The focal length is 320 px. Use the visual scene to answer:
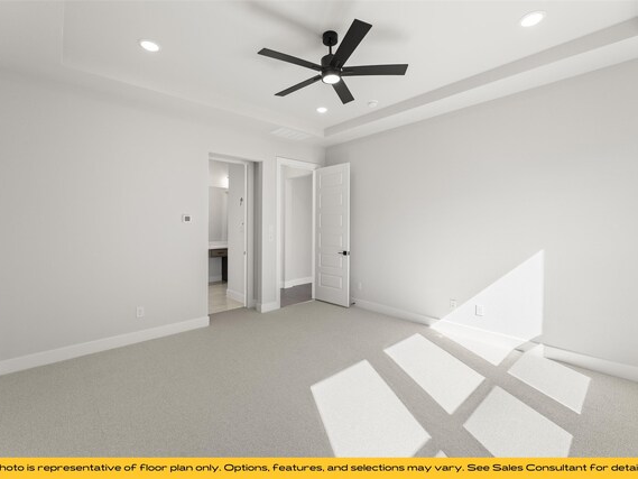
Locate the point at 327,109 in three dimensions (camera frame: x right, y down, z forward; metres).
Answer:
(0.12, -1.73, 4.22)

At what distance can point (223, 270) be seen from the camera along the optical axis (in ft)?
24.4

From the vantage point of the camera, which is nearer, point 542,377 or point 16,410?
point 16,410

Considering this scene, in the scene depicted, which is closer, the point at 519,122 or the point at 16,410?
the point at 16,410

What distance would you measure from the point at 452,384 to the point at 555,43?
304 centimetres

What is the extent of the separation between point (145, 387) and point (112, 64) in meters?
2.93

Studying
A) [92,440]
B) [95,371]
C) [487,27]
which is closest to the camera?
[92,440]

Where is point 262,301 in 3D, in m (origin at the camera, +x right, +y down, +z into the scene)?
(-0.87, 0.96, 4.96)

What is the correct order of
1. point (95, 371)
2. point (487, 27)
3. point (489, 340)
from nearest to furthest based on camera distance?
point (487, 27) < point (95, 371) < point (489, 340)

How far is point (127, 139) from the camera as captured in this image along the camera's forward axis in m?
3.60

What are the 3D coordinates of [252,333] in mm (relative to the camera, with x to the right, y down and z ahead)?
(-829, 1183, 4011)

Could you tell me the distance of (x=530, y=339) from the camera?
11.0ft

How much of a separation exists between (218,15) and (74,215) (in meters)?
2.44

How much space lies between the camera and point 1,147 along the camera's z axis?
9.47 ft

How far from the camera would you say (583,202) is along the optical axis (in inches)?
118

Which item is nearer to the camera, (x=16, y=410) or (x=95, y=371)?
(x=16, y=410)

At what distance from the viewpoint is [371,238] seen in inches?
199

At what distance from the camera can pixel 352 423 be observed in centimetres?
218

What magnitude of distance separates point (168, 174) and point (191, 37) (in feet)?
5.75

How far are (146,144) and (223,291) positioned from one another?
136 inches

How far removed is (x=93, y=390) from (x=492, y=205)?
4.31m

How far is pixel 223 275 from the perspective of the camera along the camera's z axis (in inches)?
293

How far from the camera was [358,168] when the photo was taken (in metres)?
5.24
